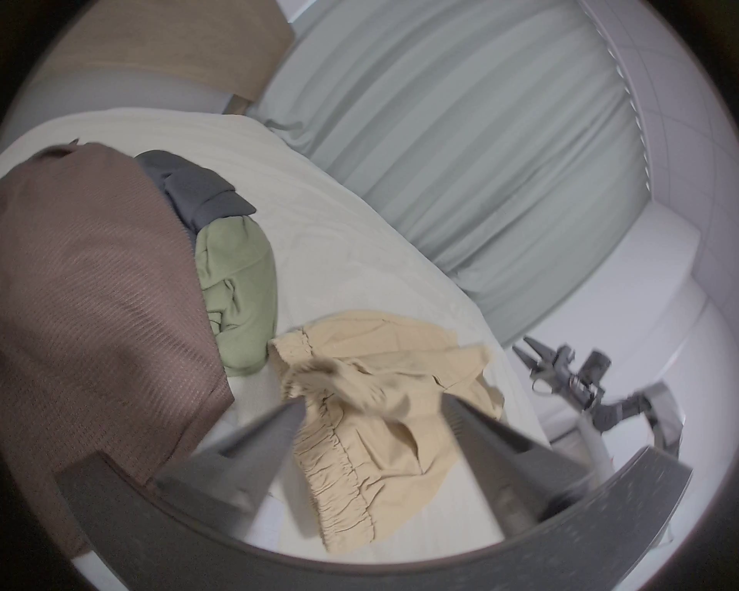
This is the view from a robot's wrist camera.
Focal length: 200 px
Q: Can you tell how far the spot at [291, 133] is from the camera, in centimetres? No need to be exact. Leave out the unit.
A: 75
Q: Can you tell how far the spot at [515, 265] is from the camera, in centimetres? No need to be exact. Leave out the unit.
A: 128
Q: depth from camera for the spot at [493, 317]
Measure in centimetres. No need to be exact. Leave out the unit.
A: 162
Q: what is distance between the spot at [291, 133] and the spot at [350, 323]
Measure in centimetres. No need to be exact. Leave out the unit.
A: 103
Q: Tell me the distance between the spot at [415, 472] and the spot at [515, 265]. Measure in centimetres. No need to be exact. Leave out the unit.
A: 161
Q: Camera-to-spot at [350, 323] range, in centimetres? No need to be exact. Leave out the unit.
A: 24
Q: Which lies at a shorter distance from the camera: the spot at [384, 297] or the spot at [490, 166]?
A: spot at [384, 297]
Q: the depth at the spot at [415, 472], in centimetres? No need to be exact. Leave out the unit.
A: 12
